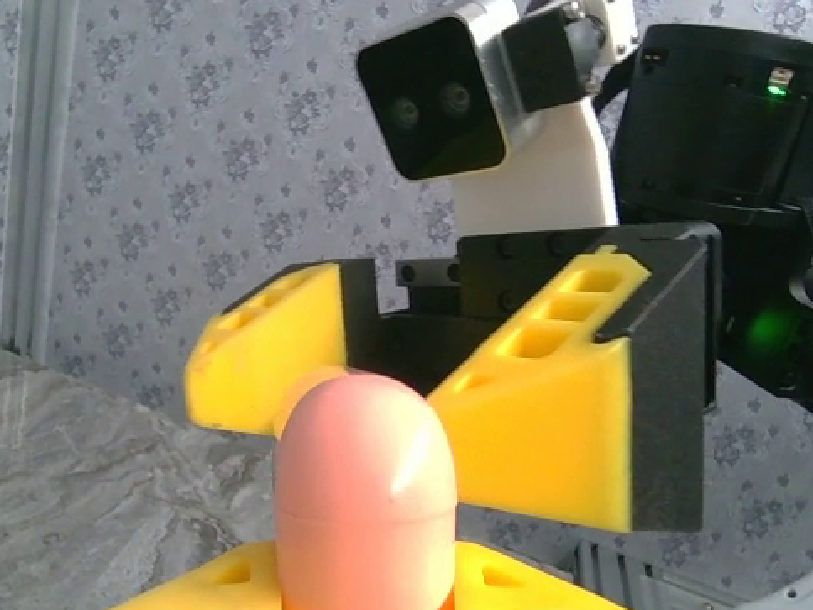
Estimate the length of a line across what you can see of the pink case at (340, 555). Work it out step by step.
True span ≈ 2.0 cm
Edges: (277, 555), (454, 555)
Span in the image = 454 − 277 = 177 px
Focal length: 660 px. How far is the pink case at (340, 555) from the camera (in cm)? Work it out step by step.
Distance = focal length × true span / span in the image = 660 × 2.0 / 177 = 7.5 cm
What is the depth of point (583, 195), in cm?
17.8
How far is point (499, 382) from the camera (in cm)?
11.2
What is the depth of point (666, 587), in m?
0.687
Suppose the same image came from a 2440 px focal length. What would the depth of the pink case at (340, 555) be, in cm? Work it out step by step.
Distance = focal length × true span / span in the image = 2440 × 2.0 / 177 = 27.6 cm
